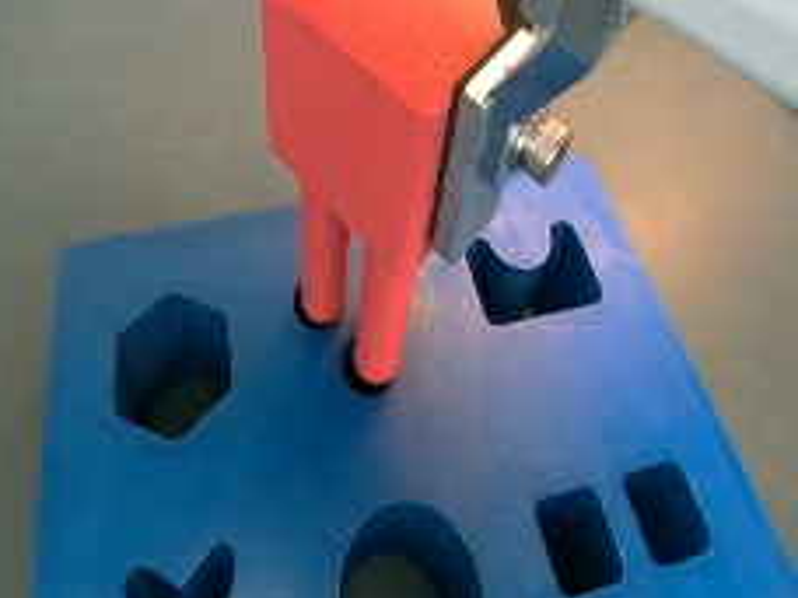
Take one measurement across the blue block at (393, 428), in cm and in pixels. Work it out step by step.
Physical size ≈ 23.4 cm
Edges: (47, 428), (722, 428)
Size in the image = 722 − 47 = 675 px
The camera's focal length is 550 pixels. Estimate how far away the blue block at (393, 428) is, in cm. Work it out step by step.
Depth = focal length × physical size ÷ size in the image = 550 × 23.4 ÷ 675 = 19.1 cm
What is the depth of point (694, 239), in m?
0.30
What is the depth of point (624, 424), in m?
0.19
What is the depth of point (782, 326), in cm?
27.8
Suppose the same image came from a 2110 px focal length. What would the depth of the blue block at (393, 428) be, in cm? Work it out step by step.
Depth = focal length × physical size ÷ size in the image = 2110 × 23.4 ÷ 675 = 73.1 cm
